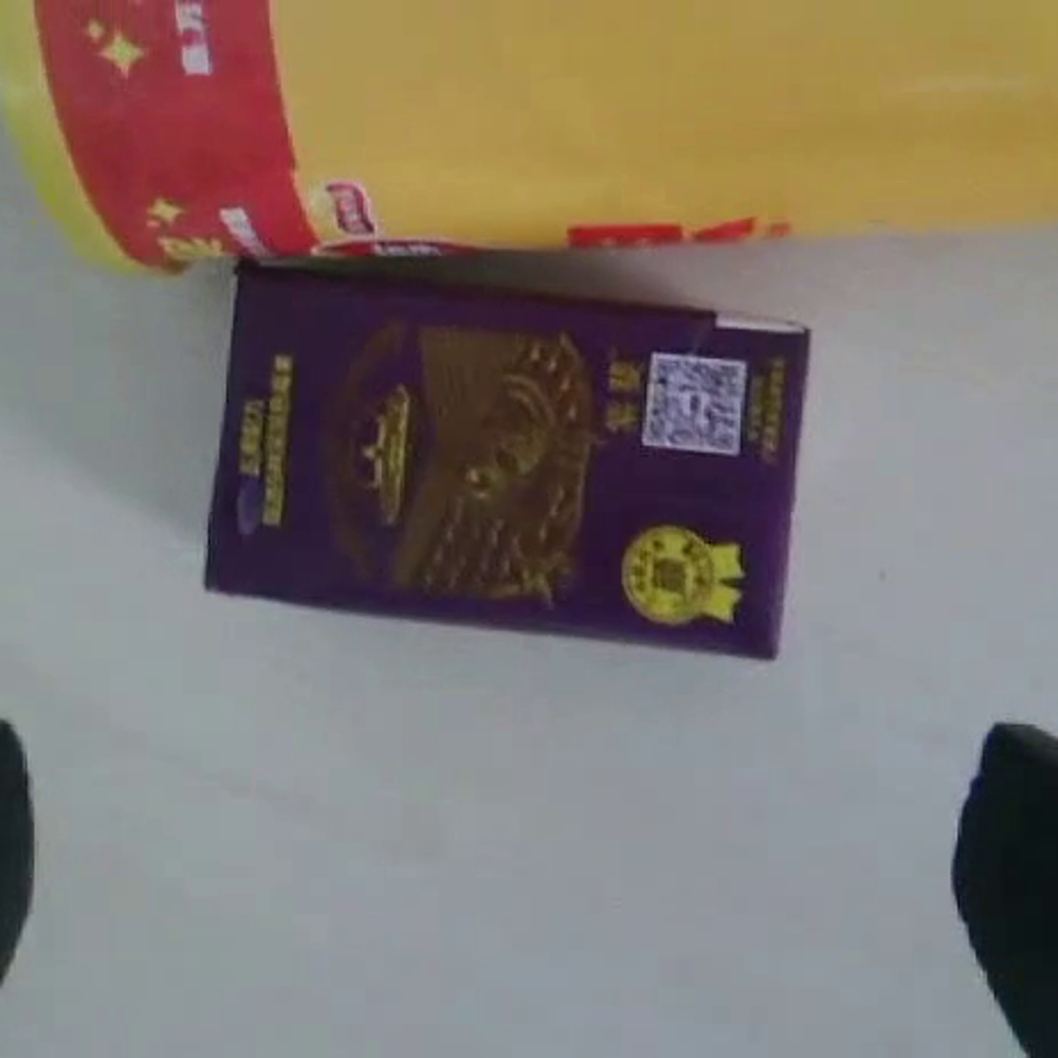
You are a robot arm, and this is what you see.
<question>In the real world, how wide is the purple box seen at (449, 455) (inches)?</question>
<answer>About 2 inches across.</answer>
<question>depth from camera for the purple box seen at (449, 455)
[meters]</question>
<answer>It's about 0.16 meters away.</answer>
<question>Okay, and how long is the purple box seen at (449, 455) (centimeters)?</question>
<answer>I make the purple box seen at (449, 455) about 8 centimeters.</answer>
